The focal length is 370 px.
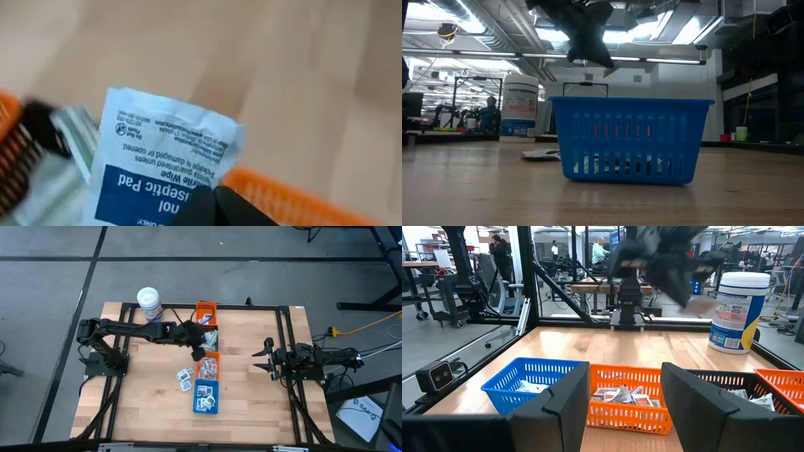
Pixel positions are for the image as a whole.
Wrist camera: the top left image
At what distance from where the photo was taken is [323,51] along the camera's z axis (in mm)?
389

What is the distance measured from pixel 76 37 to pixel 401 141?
31.9cm

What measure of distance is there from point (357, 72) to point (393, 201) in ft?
0.434

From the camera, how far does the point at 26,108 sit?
0.831 ft

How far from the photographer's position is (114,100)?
0.119 m

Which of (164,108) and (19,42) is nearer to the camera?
(164,108)

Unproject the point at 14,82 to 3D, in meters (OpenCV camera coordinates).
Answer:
(-0.171, -0.028, 0.324)

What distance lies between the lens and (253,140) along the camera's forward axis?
32.3cm

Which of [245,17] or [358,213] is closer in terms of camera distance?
[358,213]

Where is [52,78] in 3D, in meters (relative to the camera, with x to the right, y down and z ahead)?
(-0.138, -0.032, 0.331)

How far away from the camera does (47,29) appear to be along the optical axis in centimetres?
36.1

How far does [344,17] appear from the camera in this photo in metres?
0.419

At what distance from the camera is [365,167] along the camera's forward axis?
323 millimetres

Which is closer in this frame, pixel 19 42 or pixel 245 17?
pixel 19 42

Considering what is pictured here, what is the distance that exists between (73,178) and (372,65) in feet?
1.012

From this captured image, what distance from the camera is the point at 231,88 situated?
1.148ft

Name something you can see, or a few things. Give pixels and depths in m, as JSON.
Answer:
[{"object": "wipe packet", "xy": [159, 175], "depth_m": 0.123}]

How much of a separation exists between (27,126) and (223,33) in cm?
21.6
